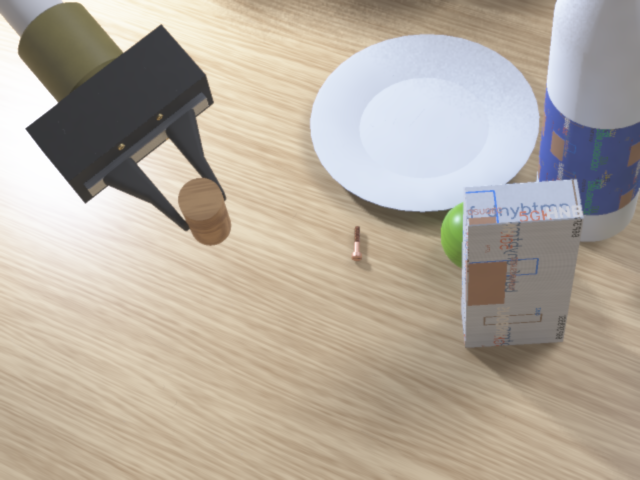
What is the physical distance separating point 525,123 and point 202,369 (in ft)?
1.225

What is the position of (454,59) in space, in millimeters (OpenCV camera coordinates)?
(131, -175, 1139)

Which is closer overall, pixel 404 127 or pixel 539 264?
pixel 539 264

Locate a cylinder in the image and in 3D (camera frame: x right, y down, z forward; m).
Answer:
[205,211], at (-0.077, -0.019, 0.789)

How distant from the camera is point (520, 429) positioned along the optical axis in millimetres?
931

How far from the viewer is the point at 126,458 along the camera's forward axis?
94.8cm

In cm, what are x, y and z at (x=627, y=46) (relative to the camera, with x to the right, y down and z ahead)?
(21.6, -13.6, 82.5)

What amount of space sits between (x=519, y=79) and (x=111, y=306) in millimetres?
435

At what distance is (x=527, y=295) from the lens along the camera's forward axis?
2.976 feet

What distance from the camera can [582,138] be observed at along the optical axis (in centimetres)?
91.1

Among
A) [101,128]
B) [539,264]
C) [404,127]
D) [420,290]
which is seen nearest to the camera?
[101,128]

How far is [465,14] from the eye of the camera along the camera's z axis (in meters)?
1.186

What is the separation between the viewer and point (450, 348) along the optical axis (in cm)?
97.7

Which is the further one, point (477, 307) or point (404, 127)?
point (404, 127)

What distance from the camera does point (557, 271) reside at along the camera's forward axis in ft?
2.884

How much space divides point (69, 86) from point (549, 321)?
0.416 metres

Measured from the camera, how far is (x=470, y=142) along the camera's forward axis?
3.575 feet

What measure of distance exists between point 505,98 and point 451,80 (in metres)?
0.059
